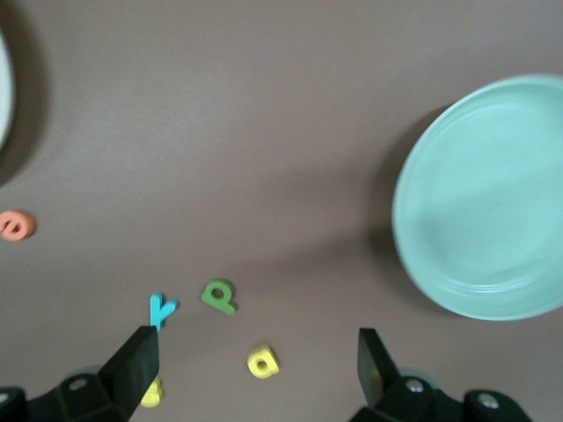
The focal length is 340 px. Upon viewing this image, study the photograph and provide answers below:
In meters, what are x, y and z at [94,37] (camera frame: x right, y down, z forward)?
(-0.149, -0.138, 0.265)

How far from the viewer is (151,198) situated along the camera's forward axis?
0.291m

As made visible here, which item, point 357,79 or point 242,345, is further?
point 242,345

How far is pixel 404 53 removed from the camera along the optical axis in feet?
0.885

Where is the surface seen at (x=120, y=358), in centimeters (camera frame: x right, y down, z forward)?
(-5.9, 5.3, 12.1)

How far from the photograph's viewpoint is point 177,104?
0.905 feet

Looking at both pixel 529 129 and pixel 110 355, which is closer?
pixel 529 129

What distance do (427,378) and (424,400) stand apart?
0.892 feet

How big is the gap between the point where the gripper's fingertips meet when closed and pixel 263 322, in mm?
156

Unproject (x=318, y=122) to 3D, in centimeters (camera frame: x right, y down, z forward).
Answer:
(2.9, -7.4, 28.0)

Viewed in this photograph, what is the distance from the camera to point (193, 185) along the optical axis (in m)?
0.289

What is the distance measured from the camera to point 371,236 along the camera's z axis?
0.981ft

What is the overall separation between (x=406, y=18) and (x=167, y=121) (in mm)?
208

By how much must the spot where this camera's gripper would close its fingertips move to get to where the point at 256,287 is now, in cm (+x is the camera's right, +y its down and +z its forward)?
(-1.4, 0.8, 14.4)

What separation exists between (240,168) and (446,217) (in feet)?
0.594

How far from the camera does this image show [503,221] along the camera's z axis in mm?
294

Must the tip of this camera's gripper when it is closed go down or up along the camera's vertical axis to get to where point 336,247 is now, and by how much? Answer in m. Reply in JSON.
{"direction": "up", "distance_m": 0.029}

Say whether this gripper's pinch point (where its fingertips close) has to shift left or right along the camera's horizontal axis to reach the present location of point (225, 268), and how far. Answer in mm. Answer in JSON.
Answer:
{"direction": "left", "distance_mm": 41}

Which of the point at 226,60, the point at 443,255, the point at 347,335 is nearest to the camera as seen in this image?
the point at 226,60

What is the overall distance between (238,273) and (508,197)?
244 mm

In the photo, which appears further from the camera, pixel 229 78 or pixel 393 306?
pixel 393 306

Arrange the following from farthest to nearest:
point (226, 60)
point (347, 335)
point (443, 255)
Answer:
point (347, 335) > point (443, 255) > point (226, 60)

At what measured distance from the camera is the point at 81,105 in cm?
27.5

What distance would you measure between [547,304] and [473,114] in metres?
0.177

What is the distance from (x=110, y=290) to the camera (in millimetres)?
306

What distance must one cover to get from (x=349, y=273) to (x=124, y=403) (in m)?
0.221

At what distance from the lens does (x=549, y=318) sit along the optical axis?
1.039 ft
